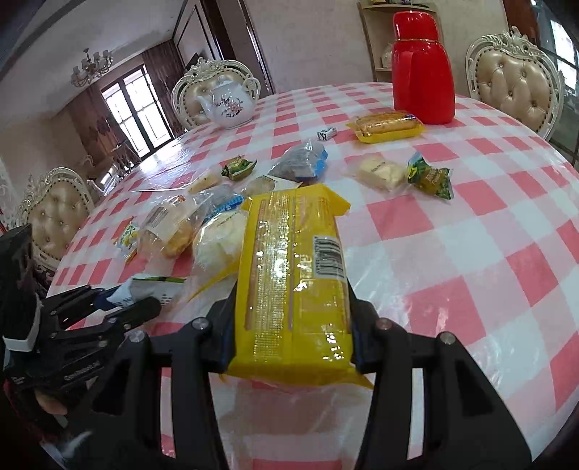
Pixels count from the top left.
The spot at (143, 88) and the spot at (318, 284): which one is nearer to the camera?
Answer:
the spot at (318, 284)
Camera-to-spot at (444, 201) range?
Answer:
about 195 mm
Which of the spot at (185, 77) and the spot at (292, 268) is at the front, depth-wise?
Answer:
the spot at (292, 268)
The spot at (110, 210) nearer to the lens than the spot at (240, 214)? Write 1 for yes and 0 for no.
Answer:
0
